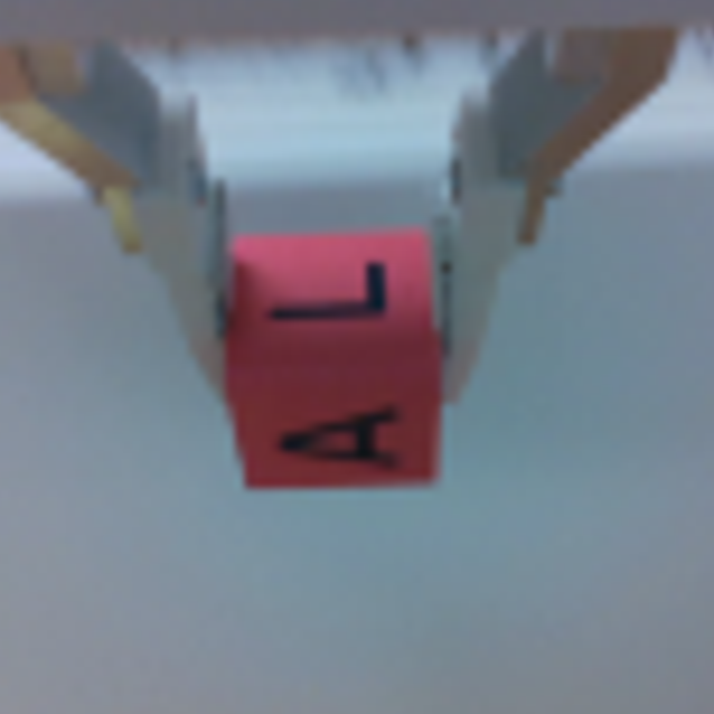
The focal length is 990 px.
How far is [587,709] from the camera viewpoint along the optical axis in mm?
286

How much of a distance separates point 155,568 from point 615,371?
4.86 inches

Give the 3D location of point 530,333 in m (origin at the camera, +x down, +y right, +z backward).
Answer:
(-0.005, 0.041, -0.230)

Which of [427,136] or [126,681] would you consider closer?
[427,136]

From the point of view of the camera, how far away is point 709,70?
0.680 feet

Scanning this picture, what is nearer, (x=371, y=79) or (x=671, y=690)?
(x=371, y=79)

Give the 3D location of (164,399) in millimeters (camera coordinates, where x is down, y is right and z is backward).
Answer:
(10, -44, -228)

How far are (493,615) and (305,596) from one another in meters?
0.051

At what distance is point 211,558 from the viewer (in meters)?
0.249

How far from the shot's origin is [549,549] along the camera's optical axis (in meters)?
0.257

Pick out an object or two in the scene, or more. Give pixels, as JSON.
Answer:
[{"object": "pink block", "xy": [324, 371]}]

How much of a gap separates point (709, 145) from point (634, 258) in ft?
0.094

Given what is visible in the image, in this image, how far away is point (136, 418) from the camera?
0.230m

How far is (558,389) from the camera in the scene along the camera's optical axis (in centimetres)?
23.6

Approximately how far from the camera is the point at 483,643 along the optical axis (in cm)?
27.1

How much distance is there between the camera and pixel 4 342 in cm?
21.7

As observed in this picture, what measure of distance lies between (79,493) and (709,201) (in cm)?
16.0
